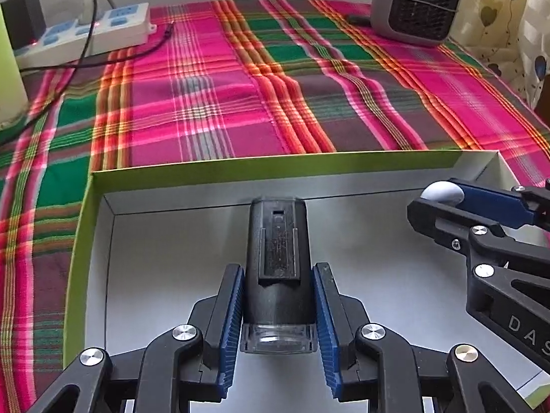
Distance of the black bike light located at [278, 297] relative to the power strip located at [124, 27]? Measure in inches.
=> 11.7
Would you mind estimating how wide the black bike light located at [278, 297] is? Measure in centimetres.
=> 2.5
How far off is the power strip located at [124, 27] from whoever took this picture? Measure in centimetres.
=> 25.5
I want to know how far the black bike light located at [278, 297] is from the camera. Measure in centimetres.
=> 10.6
